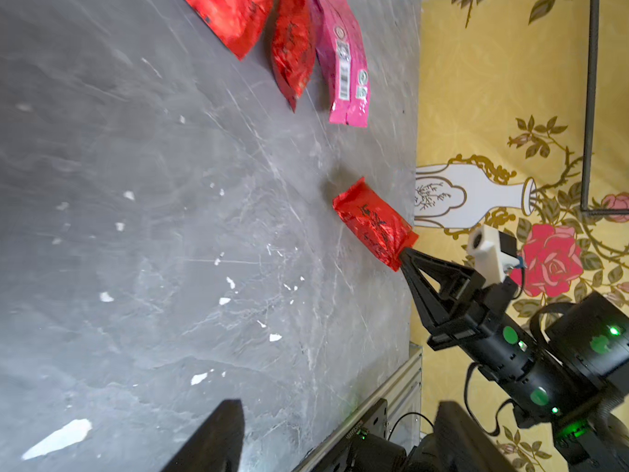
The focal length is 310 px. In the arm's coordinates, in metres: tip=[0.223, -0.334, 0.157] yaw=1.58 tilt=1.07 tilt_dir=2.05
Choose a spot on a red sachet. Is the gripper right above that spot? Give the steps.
Red sachet: at (366, 214)
Going straight down, the gripper lands at: (105, 331)
Error right in the image: about 0.218 m
Error up in the image: about 0.067 m
Image right, in the arm's axes = (cos(yaw), sin(yaw)) = (cos(1.58), sin(1.58)) = (-0.009, 1.000)
Image up, in the arm's axes = (-sin(yaw), cos(yaw)) = (-1.000, -0.009)
Move = error right * image right + error up * image up = 0.218 * (-0.009, 1.000) + 0.067 * (-1.000, -0.009) = (-0.069, 0.217) m
New position = tip + move = (0.223, -0.334) + (-0.069, 0.217) = (0.154, -0.117) m
Distance to move = sqrt((-0.069)^2 + 0.217^2) = 0.228 m
Lined up (within 0.02 m)? 0.228 >= 0.02, so no
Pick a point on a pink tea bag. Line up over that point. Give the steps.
Pink tea bag: at (339, 34)
Going straight down, the gripper lands at: (105, 331)
Error right in the image: about 0.191 m
Error up in the image: about 0.231 m
Image right, in the arm's axes = (cos(yaw), sin(yaw)) = (cos(1.58), sin(1.58)) = (-0.009, 1.000)
Image up, in the arm's axes = (-sin(yaw), cos(yaw)) = (-1.000, -0.009)
Move = error right * image right + error up * image up = 0.191 * (-0.009, 1.000) + 0.231 * (-1.000, -0.009) = (-0.233, 0.189) m
New position = tip + move = (0.223, -0.334) + (-0.233, 0.189) = (-0.010, -0.145) m
Distance to move = sqrt((-0.233)^2 + 0.189^2) = 0.300 m
Lined up before the move (within 0.02 m)? 0.300 >= 0.02, so no
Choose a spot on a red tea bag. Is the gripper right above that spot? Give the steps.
Red tea bag: at (293, 49)
Going straight down, the gripper lands at: (105, 331)
Error right in the image: about 0.121 m
Error up in the image: about 0.187 m
Image right, in the arm's axes = (cos(yaw), sin(yaw)) = (cos(1.58), sin(1.58)) = (-0.009, 1.000)
Image up, in the arm's axes = (-sin(yaw), cos(yaw)) = (-1.000, -0.009)
Move = error right * image right + error up * image up = 0.121 * (-0.009, 1.000) + 0.187 * (-1.000, -0.009) = (-0.188, 0.119) m
New position = tip + move = (0.223, -0.334) + (-0.188, 0.119) = (0.035, -0.215) m
Distance to move = sqrt((-0.188)^2 + 0.119^2) = 0.222 m
Lined up (within 0.02 m)? 0.222 >= 0.02, so no
